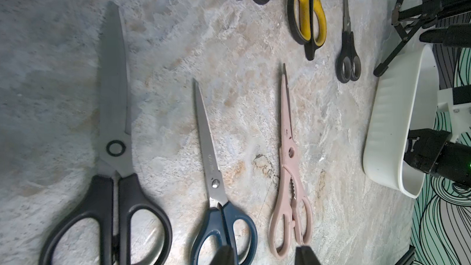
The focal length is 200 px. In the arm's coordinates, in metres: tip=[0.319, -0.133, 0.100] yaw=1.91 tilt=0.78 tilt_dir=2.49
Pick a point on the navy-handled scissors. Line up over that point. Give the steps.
Navy-handled scissors: pixel (222, 215)
Spot straight below the gripper: (193, 201)
Error right in the image ≈ 0.023 m
Error up in the image ≈ -0.016 m
Image right, in the arm's axes = (cos(yaw), sin(yaw)) = (cos(1.91), sin(1.91)) = (-0.333, 0.943)
Image up, in the arm's axes = (-sin(yaw), cos(yaw)) = (-0.943, -0.333)
Move = error right × image right + error up × image up = 0.023 × (-0.333, 0.943) + (-0.016) × (-0.943, -0.333) = (0.007, 0.027) m
New position = tip + move = (0.319, -0.133) + (0.007, 0.027) = (0.326, -0.106) m
Length of the move = √(0.007² + 0.027²) = 0.028 m
Lined up before moving (within 0.02 m)? 0.028 ≥ 0.02, so no
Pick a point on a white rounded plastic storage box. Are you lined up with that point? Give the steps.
White rounded plastic storage box: pixel (404, 109)
Spot straight below the gripper: (193, 201)
Error right in the image ≈ 0.317 m
Error up in the image ≈ 0.083 m
Image right, in the arm's axes = (cos(yaw), sin(yaw)) = (cos(1.91), sin(1.91)) = (-0.333, 0.943)
Image up, in the arm's axes = (-sin(yaw), cos(yaw)) = (-0.943, -0.333)
Move = error right × image right + error up × image up = 0.317 × (-0.333, 0.943) + 0.083 × (-0.943, -0.333) = (-0.184, 0.271) m
New position = tip + move = (0.319, -0.133) + (-0.184, 0.271) = (0.135, 0.138) m
Length of the move = √((-0.184)² + 0.271²) = 0.328 m
Lined up (within 0.02 m)? 0.328 ≥ 0.02, so no
